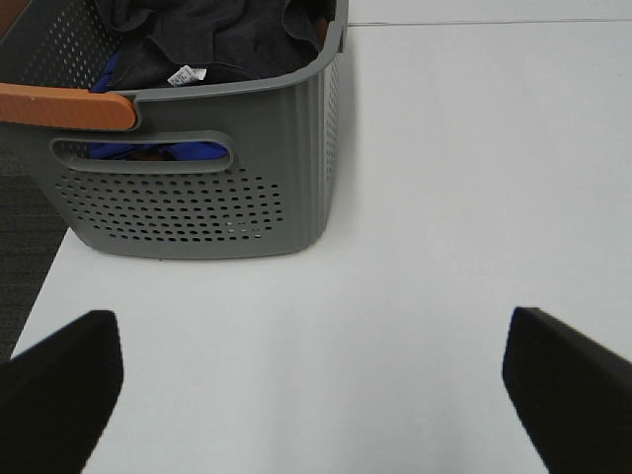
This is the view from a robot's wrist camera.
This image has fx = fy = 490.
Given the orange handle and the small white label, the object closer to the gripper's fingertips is the orange handle.
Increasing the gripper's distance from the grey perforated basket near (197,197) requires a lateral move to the right.
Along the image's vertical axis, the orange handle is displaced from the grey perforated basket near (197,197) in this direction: up.
